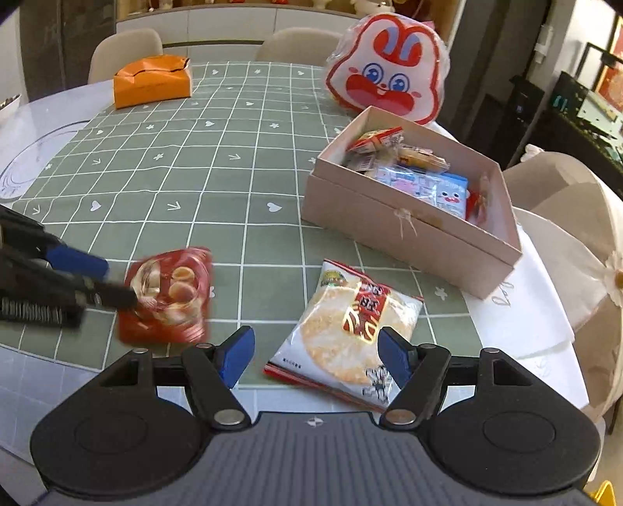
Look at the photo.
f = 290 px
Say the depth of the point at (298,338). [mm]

182 mm or so.

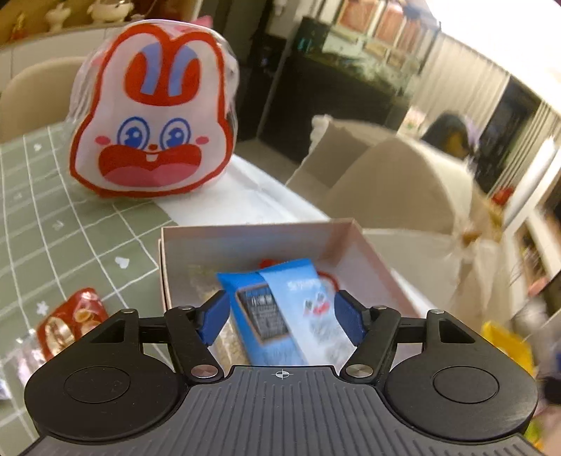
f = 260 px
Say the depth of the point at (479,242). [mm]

437 mm or so.

